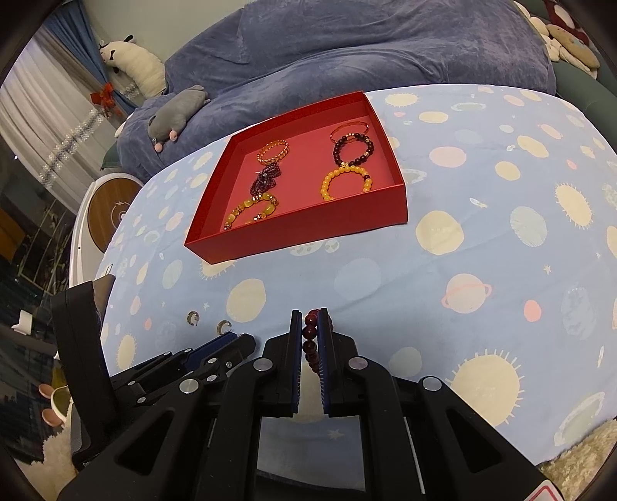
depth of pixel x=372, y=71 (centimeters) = 63.2
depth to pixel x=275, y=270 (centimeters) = 24.5
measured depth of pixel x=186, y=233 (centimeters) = 35.4
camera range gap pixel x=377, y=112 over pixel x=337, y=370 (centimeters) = 26.1
